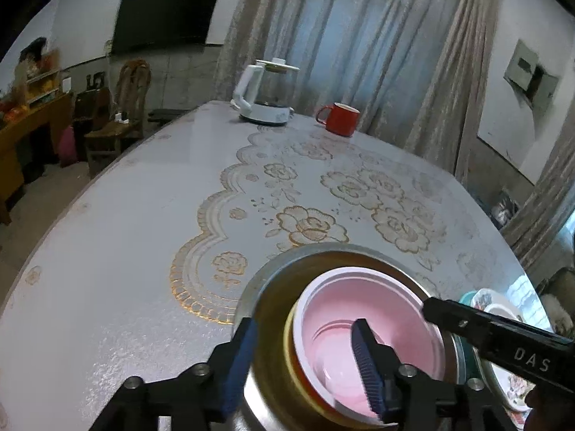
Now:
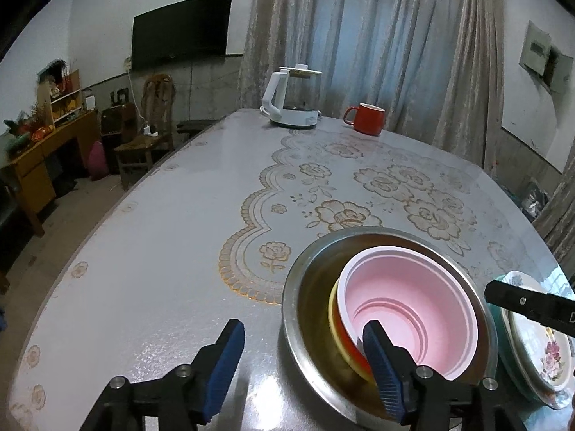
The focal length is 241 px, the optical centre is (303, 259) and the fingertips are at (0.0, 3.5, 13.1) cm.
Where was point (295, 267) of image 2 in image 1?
[252, 284]
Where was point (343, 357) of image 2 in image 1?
[296, 387]
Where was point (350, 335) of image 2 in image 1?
[302, 365]
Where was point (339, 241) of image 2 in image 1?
[303, 257]
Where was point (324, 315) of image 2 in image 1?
[278, 340]
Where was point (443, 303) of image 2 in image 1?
[408, 328]
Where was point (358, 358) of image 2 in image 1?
[310, 389]
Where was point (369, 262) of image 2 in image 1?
[333, 284]
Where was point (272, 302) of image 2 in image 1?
[225, 321]
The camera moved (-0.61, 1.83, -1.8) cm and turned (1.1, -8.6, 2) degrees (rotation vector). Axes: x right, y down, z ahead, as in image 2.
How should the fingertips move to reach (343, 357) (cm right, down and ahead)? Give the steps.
Match in image 1: (296, 387)
Lens distortion: too large to triangulate
Depth by eye ≈ 13.1 cm
Right of the camera ≈ 2.4 cm
Down from the camera ≈ 5.8 cm
From the fingertips = (right, down, depth) - fingertips = (2.4, 5.8, 13.1) - (0.0, 3.5, 13.1) = (2.4, 2.3, 0.0) cm
Would closing now pinch that exact spot? no
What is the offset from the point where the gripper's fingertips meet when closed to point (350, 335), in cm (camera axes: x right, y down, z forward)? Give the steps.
Match in image 1: (302, 365)
Lens distortion: too large to triangulate
Depth by eye ≈ 13.0 cm
Right of the camera ≈ 2.7 cm
Down from the camera ≈ 4.3 cm
From the fingertips = (right, down, depth) - fingertips = (2.7, 4.3, 13.0) - (0.0, 3.5, 13.1) = (2.7, 0.8, -0.1) cm
Would closing now pinch that exact spot? maybe
